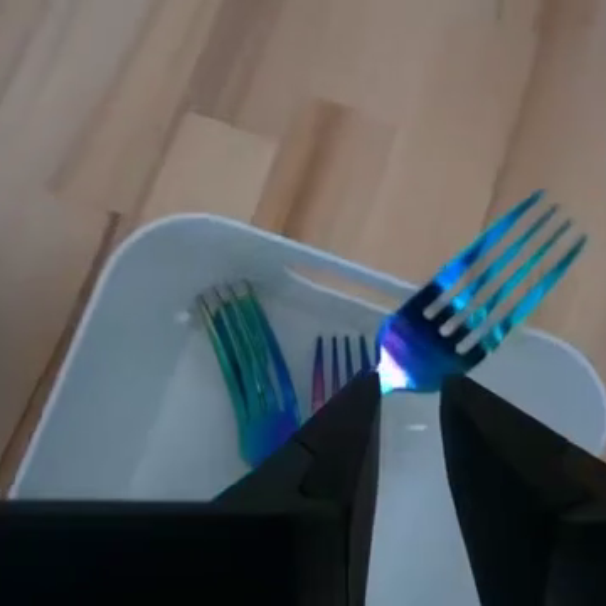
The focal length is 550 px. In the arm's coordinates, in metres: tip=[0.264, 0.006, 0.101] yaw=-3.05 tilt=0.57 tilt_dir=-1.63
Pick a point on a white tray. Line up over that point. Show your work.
White tray: pixel (135, 435)
Spot straight below the gripper: (369, 416)
Error right in the picture ≈ -0.087 m
Error up in the picture ≈ -0.007 m
Picture right, in the arm's axes = (cos(yaw), sin(yaw)) = (cos(-3.05), sin(-3.05)) = (-0.996, -0.091)
Picture up, in the arm's axes = (-sin(yaw), cos(yaw)) = (0.091, -0.996)
Move = error right × picture right + error up × picture up = -0.087 × (-0.996, -0.091) + (-0.007) × (0.091, -0.996) = (0.086, 0.015) m
New position = tip + move = (0.264, 0.006) + (0.086, 0.015) = (0.350, 0.021) m
Length of the move = √(0.086² + 0.015²) = 0.087 m
Lined up before the move (within 0.02 m)? 0.087 ≥ 0.02, so no
